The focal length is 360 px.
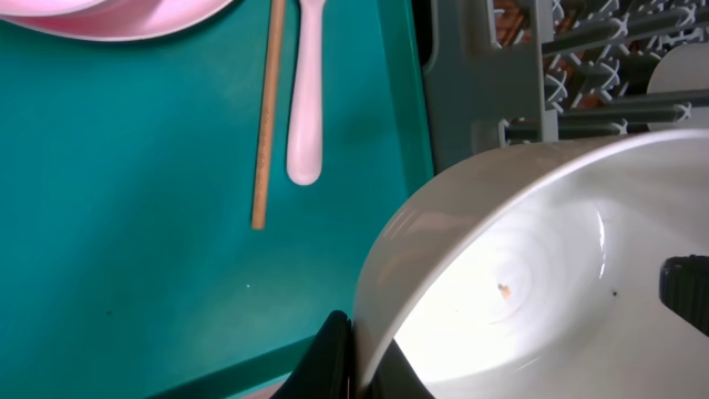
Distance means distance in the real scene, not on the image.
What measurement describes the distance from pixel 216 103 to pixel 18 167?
10.2 centimetres

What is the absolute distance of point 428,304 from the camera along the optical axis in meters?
0.11

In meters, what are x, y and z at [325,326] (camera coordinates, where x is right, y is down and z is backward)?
(-0.007, 0.029, -0.083)

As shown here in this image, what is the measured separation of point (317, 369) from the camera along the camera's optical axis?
0.208ft

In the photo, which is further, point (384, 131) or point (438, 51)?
point (384, 131)

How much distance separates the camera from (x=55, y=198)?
187mm

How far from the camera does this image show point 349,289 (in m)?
0.26

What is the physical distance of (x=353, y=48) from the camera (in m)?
0.23

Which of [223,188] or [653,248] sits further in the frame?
[223,188]

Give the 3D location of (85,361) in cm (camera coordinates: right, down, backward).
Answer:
(-15.5, 9.3, -20.5)

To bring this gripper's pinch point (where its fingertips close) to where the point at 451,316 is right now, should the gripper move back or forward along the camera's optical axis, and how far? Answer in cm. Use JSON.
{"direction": "forward", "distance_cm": 2.2}

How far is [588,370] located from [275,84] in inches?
7.81

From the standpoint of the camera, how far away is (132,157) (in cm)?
19.5

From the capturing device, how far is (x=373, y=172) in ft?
0.81

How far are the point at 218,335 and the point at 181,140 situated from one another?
0.12 metres

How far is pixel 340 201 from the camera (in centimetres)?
24.0

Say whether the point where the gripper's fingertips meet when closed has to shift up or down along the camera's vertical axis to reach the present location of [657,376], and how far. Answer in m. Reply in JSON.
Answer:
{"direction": "down", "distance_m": 0.022}

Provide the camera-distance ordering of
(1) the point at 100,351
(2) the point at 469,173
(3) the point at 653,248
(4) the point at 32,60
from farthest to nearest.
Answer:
(1) the point at 100,351, (4) the point at 32,60, (3) the point at 653,248, (2) the point at 469,173

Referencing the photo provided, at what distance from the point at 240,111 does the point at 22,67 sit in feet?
0.34

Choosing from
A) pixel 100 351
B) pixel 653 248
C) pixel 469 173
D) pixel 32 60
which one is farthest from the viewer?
pixel 100 351

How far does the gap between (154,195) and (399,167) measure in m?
0.15

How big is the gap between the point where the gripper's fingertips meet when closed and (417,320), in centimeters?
2.8

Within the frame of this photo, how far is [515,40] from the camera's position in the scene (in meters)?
0.26

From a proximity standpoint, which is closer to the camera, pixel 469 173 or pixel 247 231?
pixel 469 173

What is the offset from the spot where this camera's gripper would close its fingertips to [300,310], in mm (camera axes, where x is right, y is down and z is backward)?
(-36, 41, -149)

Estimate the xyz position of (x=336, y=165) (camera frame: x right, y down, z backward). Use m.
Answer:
(-0.013, -0.023, -0.235)

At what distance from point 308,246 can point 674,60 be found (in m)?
0.30
